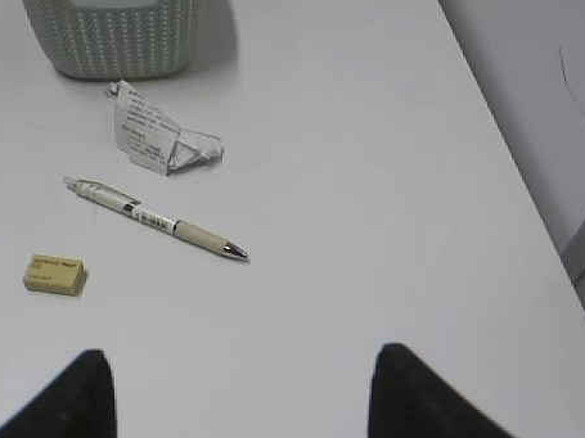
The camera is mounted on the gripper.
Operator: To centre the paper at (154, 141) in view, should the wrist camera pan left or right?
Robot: left
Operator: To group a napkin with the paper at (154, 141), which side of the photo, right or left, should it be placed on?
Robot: left
